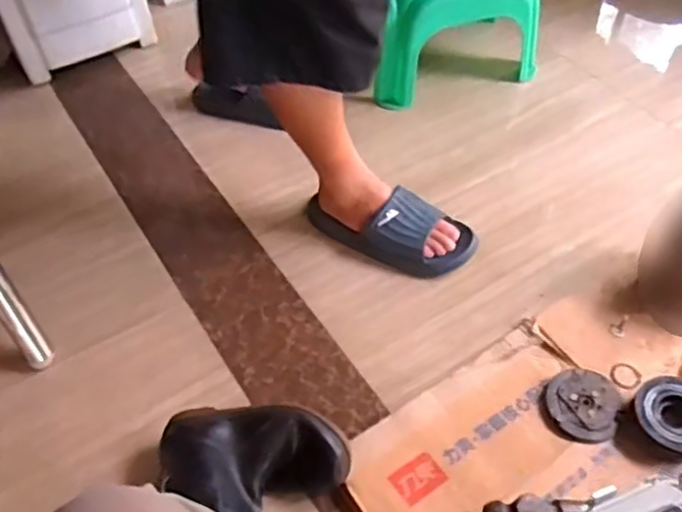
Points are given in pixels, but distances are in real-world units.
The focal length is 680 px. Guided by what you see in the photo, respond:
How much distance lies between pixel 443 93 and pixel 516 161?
0.862ft

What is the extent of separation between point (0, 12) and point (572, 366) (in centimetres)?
134.2

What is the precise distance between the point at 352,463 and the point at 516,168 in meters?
0.669

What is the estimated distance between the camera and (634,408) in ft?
2.847

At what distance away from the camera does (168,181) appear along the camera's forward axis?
1313 mm

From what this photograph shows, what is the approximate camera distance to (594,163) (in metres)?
1.265

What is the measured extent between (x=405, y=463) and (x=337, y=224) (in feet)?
1.497

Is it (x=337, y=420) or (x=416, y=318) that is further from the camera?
(x=416, y=318)

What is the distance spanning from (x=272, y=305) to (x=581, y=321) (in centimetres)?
47.3

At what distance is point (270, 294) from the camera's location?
1081 millimetres

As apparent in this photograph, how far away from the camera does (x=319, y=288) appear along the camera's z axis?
3.574ft

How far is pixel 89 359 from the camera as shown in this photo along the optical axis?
3.268 ft

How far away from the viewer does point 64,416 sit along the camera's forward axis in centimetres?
94.0

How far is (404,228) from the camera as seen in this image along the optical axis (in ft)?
3.523

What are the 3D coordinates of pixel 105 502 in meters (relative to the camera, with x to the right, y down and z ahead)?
(-0.126, 0.132, 0.371)

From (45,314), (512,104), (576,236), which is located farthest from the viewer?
(512,104)

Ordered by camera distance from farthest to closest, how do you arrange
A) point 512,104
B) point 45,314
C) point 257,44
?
point 512,104 > point 45,314 > point 257,44

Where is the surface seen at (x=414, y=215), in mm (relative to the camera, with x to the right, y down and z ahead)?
(119, -65, 1085)

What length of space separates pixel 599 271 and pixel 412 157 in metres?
0.402

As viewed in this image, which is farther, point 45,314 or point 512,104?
point 512,104

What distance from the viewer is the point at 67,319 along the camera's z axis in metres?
1.028

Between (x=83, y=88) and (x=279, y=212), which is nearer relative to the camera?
(x=279, y=212)

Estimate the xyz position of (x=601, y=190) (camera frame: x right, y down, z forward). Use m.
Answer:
(0.476, -0.120, 1.209)
